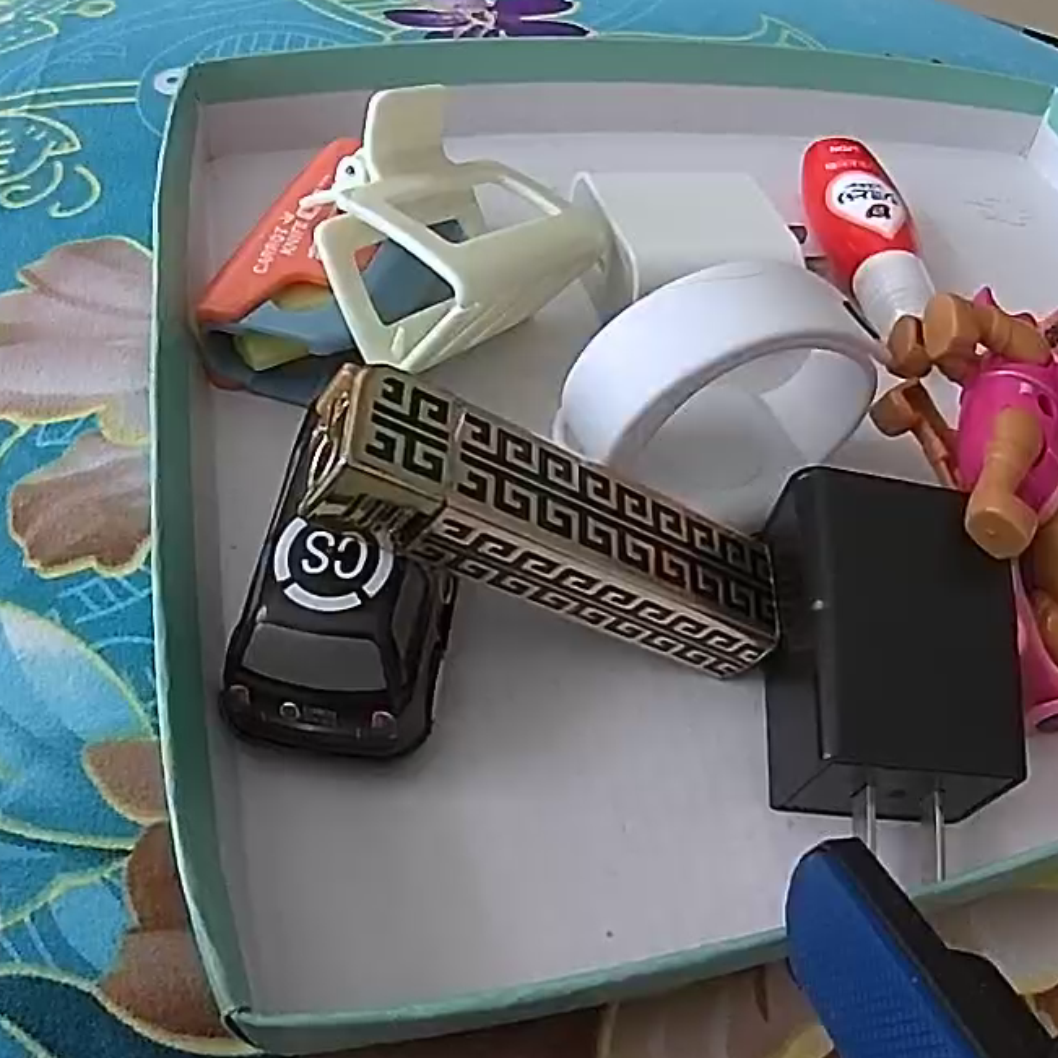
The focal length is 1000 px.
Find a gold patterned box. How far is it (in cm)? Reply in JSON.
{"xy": [551, 511], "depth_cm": 14.2}
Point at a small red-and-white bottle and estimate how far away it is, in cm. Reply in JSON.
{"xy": [858, 215], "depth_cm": 21.6}
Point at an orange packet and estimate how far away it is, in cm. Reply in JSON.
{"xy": [265, 251], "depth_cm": 19.7}
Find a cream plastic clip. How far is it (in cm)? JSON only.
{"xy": [436, 251], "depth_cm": 16.4}
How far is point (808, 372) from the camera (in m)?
0.181
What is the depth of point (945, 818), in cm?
14.3
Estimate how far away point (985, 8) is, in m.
1.166
